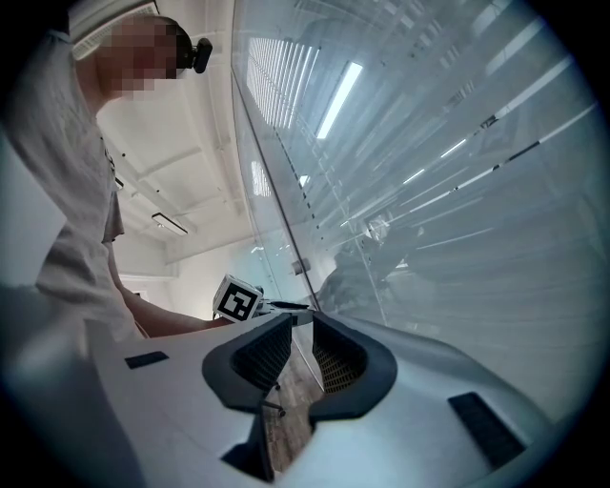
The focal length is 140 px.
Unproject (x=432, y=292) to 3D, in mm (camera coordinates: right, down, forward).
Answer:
(110, 42, 95)

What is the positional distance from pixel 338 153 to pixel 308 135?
0.080m

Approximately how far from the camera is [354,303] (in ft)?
0.714

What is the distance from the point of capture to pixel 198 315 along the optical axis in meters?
3.547

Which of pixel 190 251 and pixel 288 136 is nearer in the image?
pixel 288 136

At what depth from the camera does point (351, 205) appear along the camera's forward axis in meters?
0.165

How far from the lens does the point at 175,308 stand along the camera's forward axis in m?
3.414

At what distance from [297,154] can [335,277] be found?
23.8 cm

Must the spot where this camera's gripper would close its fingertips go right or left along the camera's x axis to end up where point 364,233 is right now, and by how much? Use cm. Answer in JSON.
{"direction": "right", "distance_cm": 7.9}

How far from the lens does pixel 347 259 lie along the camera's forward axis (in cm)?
20.5

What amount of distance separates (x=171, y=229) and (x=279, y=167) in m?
3.683

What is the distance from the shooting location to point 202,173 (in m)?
2.469

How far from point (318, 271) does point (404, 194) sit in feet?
0.737

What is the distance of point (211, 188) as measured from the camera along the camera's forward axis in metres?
2.984

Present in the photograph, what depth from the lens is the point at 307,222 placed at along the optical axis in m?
0.297

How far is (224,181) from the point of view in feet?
9.500

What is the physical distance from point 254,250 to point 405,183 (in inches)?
185.67

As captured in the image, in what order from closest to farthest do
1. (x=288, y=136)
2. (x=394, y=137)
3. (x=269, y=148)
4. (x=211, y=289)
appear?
(x=394, y=137)
(x=288, y=136)
(x=269, y=148)
(x=211, y=289)

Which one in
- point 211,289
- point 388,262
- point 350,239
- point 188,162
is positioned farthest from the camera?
point 211,289

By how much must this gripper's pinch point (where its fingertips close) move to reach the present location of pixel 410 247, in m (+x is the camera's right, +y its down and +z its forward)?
(0.101, -0.049, 0.002)

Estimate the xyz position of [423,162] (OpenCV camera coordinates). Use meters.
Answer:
(0.085, -0.057, 0.076)

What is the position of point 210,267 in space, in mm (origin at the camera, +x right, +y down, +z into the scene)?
(-2887, 763, 4033)

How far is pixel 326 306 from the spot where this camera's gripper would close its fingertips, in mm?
213

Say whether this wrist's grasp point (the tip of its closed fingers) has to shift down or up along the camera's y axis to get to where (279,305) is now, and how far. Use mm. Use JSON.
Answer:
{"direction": "down", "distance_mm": 80}

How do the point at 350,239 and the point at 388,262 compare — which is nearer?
the point at 388,262

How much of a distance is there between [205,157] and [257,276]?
11.211 feet

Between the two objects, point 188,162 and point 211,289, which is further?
point 211,289
